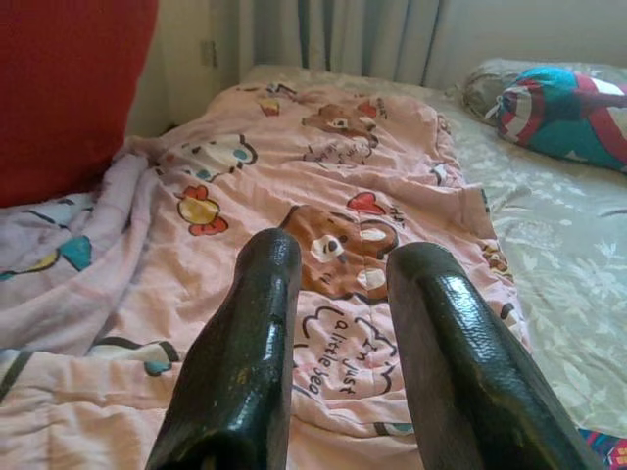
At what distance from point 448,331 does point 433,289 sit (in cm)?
1.1

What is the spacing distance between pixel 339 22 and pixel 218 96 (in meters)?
0.523

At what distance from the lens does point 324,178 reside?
0.741m

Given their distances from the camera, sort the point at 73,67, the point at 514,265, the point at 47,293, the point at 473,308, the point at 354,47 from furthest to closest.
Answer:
1. the point at 354,47
2. the point at 514,265
3. the point at 73,67
4. the point at 47,293
5. the point at 473,308

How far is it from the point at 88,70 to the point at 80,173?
7.22 inches

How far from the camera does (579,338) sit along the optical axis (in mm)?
540

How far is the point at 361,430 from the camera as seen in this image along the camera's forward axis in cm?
36.3

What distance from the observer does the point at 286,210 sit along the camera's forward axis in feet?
2.127

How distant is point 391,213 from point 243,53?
3.061 ft

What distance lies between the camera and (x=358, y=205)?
0.695m

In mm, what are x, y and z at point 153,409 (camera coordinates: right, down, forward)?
(-147, 159, 359)

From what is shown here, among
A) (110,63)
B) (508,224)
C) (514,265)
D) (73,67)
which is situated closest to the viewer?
(73,67)

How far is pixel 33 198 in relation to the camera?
0.581m

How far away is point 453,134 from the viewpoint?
1.066 metres

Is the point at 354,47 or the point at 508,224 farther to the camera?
the point at 354,47

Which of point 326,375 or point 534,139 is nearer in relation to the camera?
point 326,375

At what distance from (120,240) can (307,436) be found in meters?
0.338

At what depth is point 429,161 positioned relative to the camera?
86.6cm

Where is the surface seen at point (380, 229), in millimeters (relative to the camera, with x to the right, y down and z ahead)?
(106, -10, 639)

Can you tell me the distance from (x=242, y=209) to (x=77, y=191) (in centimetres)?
28.2

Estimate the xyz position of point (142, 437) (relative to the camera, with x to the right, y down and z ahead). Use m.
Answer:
(-0.147, 0.171, 0.335)

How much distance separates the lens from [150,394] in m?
0.369

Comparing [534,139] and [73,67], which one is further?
[534,139]
